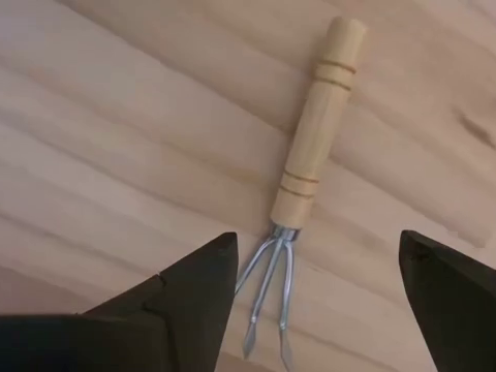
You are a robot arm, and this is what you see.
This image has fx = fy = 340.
From the wrist camera view, how far is the wooden-handled mini rake near [328, 97] from the fingertips?
About 7.2 centimetres.
